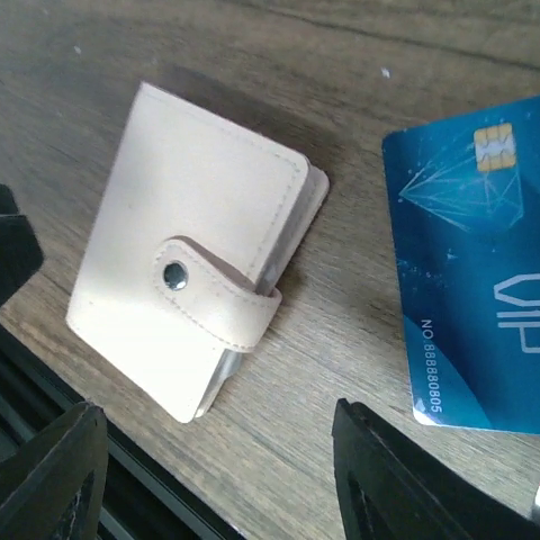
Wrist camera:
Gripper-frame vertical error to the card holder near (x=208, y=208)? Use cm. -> Move the gripper 3 centimeters up.
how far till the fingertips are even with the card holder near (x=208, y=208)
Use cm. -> The card holder near (x=208, y=208) is 7 centimeters ahead.
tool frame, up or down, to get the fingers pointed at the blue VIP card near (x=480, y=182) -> Shift up.
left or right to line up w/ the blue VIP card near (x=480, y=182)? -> right
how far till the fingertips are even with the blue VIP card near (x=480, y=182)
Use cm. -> 4 centimeters along the approach axis.
